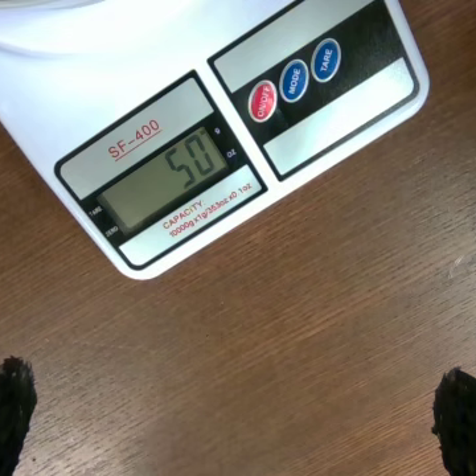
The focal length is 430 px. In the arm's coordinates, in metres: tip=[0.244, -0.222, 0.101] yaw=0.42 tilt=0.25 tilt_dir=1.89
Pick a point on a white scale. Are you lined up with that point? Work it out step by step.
White scale: at (179, 106)
Spot straight below the gripper: (234, 261)
Gap right in the image ≈ -0.022 m
Gap up in the image ≈ 0.068 m
Image right, in the arm's axes = (cos(yaw), sin(yaw)) = (cos(0.42), sin(0.42)) = (0.913, 0.408)
Image up, in the arm's axes = (-sin(yaw), cos(yaw)) = (-0.408, 0.913)
Move = gap right * image right + gap up * image up = -0.022 * (0.913, 0.408) + 0.068 * (-0.408, 0.913) = (-0.048, 0.053) m
Goal = tip + move = (0.244, -0.222) + (-0.048, 0.053) = (0.196, -0.169) m
Distance to move = sqrt((-0.048)^2 + 0.053^2) = 0.072 m
Lined up (within 0.02 m)? 0.072 >= 0.02, so no
